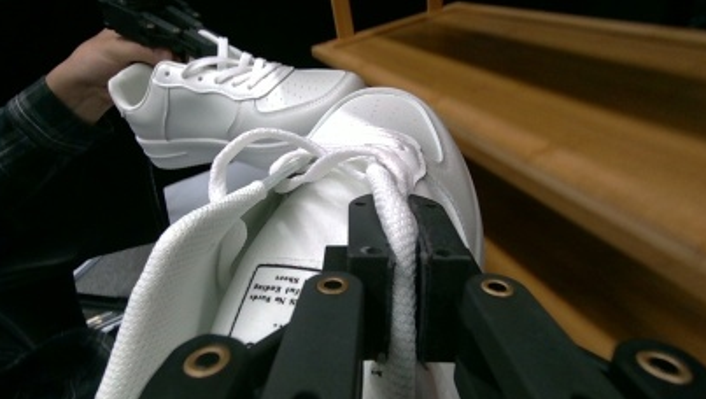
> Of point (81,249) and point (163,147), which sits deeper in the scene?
Point (81,249).
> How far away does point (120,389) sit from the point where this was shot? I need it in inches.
About 3.3 in.
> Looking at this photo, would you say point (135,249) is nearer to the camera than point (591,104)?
No.
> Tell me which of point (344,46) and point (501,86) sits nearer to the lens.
Point (501,86).
